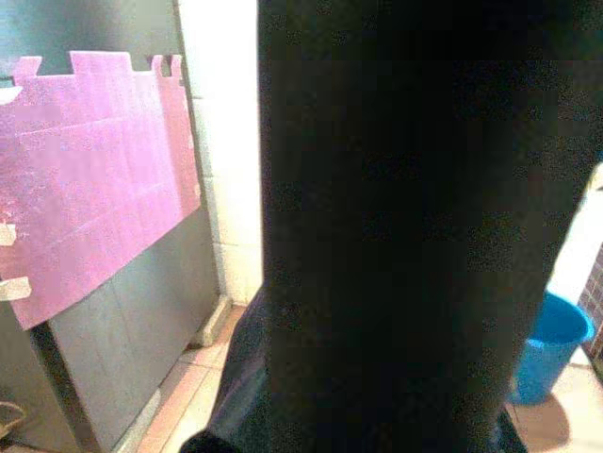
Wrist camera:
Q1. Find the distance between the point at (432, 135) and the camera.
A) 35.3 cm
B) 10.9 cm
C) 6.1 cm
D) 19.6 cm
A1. C

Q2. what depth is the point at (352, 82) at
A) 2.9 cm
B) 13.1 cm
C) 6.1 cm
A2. C

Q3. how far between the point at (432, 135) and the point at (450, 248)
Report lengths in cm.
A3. 1.9 cm

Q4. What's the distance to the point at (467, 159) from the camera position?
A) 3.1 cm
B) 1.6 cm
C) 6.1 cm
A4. C

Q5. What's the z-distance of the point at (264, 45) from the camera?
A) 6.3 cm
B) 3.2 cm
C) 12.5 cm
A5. A

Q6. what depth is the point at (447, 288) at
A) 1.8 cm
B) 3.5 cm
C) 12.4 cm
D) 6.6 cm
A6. D

